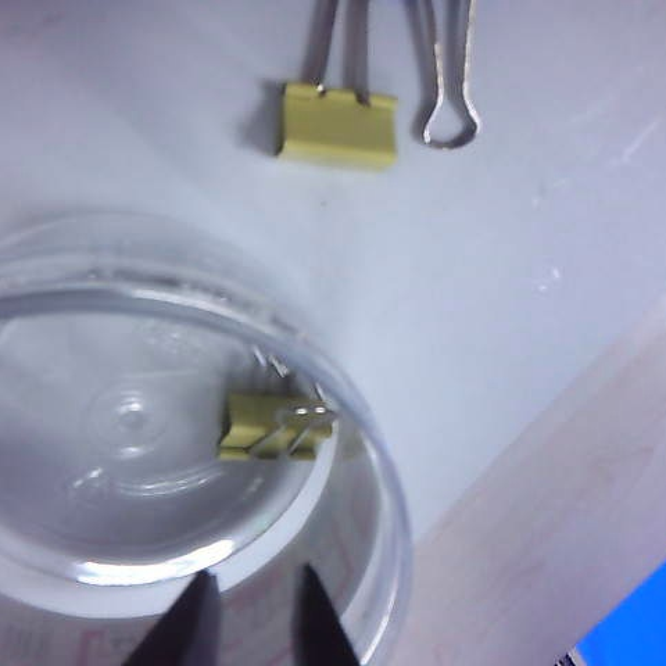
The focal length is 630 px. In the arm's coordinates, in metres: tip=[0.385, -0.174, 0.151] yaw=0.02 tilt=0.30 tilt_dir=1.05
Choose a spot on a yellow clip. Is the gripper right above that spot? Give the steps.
Yellow clip: at (271, 426)
Where the gripper would land: (245, 432)
Error right in the image ≈ 0.006 m
Error up in the image ≈ 0.001 m
Image right, in the arm's axes = (cos(yaw), sin(yaw)) = (cos(0.02), sin(0.02)) = (1.000, 0.020)
Image up, in the arm's axes = (-sin(yaw), cos(yaw)) = (-0.020, 1.000)
Move = error right × image right + error up × image up = 0.006 × (1.000, 0.020) + 0.001 × (-0.020, 1.000) = (0.006, 0.001) m
Target = tip + move = (0.385, -0.174) + (0.006, 0.001) = (0.391, -0.173) m
Distance to move = √(0.006² + 0.001²) = 0.006 m
Lined up (within 0.02 m)? 0.006 < 0.02, so yes
